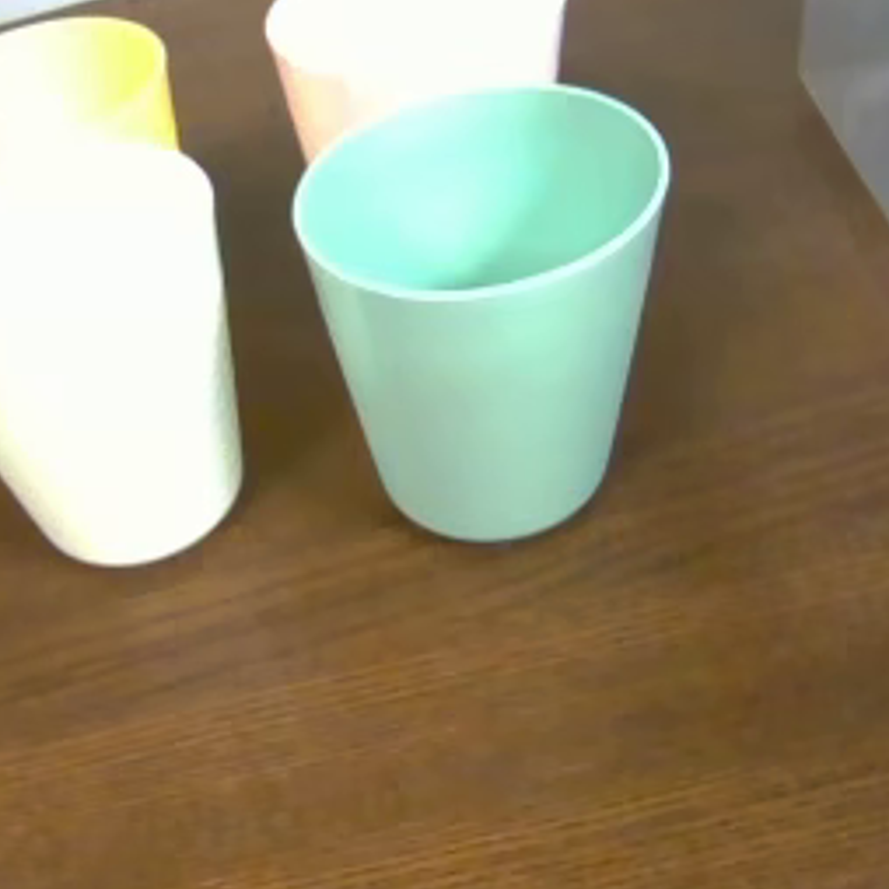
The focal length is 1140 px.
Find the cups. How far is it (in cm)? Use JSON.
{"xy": [481, 306], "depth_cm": 21.2}
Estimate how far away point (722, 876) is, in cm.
22.0
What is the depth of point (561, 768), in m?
0.241
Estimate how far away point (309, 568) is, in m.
0.289
